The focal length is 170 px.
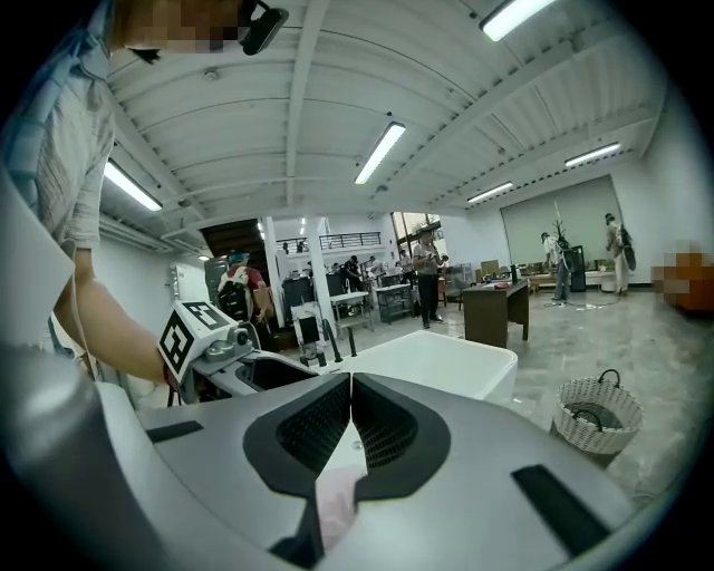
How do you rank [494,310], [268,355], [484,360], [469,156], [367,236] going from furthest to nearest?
1. [367,236]
2. [469,156]
3. [494,310]
4. [484,360]
5. [268,355]

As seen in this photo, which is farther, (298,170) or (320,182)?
(320,182)

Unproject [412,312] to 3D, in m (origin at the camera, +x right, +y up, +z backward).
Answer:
(1.396, -0.528, -3.802)

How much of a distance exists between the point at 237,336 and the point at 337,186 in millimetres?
3441

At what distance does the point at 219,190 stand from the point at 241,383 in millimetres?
3344

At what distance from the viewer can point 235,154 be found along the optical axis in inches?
60.52

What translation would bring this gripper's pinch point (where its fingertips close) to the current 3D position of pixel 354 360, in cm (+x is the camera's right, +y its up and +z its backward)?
(1.6, -38.6, -89.6)

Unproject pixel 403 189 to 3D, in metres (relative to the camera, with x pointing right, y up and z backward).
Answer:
(1.127, 2.263, -3.333)

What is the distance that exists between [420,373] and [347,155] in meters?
2.858

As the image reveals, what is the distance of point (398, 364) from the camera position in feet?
3.573

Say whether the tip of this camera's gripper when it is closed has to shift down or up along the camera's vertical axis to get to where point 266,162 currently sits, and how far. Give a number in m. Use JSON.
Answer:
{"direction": "up", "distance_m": 1.855}

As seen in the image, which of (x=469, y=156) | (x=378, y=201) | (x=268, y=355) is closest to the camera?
(x=268, y=355)

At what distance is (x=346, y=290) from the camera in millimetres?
3735

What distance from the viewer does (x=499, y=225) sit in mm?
4130

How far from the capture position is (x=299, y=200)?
3060mm

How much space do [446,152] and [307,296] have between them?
365.0 cm

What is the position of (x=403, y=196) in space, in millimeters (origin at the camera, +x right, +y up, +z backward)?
(1234, 2288, -3704)

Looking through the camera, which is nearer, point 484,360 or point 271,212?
point 484,360

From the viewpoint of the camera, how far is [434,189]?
3.414 m

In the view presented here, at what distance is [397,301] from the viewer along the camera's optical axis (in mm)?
3924

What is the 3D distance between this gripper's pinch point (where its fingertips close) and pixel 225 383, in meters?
0.129

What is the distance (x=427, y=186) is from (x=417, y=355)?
3.800 m

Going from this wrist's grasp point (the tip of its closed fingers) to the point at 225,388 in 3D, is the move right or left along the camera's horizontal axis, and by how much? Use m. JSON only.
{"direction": "left", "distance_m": 0.117}

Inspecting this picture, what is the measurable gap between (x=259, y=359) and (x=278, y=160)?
2.725m

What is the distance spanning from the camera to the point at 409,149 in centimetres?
209.2

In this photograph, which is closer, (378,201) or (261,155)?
(261,155)

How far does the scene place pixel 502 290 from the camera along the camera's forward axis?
3.929 ft
